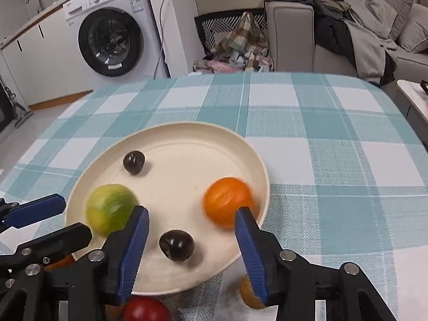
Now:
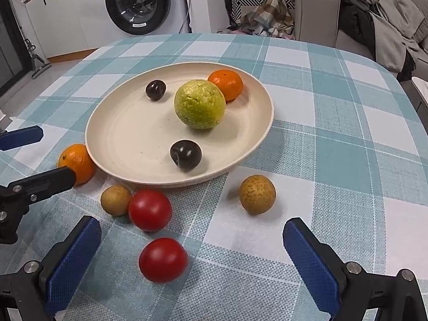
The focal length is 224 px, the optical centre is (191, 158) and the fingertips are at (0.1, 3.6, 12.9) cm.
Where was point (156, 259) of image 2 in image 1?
out of view
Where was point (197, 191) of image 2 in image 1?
[194, 288]
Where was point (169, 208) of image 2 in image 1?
[167, 314]
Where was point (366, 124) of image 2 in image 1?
[368, 166]
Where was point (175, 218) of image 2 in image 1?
[175, 320]
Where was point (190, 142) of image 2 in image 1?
[181, 232]
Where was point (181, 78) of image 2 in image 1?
[159, 142]
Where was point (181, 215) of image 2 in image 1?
[180, 315]
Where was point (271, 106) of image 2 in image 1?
[265, 172]
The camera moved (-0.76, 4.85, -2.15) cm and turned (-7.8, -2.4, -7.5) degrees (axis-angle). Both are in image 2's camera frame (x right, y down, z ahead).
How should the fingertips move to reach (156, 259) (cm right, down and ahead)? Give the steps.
Same point in image 1: out of view, so can't triangulate
Estimated depth ≈ 12.4 cm
Right of the camera ≈ -2.1 cm
Down from the camera ≈ 6.1 cm
From the fingertips = (right, down, depth) - fingertips = (-2.1, 6.1, 12.4) - (0.1, 3.6, 12.9) = (-2.2, 2.5, -0.5) cm
Would the fingertips close on that exact spot? no
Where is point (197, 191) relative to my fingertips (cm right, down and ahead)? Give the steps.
Same point in image 1: (194, 288)
Lens distortion: too large to triangulate
Estimated depth ≈ 18.1 cm
Right of the camera = (x - centre x) × depth / focal length = (197 - 191) × 18.1 / 224 = 0.5 cm
Down from the camera = (y - centre y) × depth / focal length = (191 - 158) × 18.1 / 224 = 2.7 cm
From the fingertips = (right, down, depth) - fingertips = (0.5, 2.7, 18.1) - (0.1, 3.6, 12.9) = (0.4, -0.9, 5.2) cm
Would the fingertips close on that exact spot? no
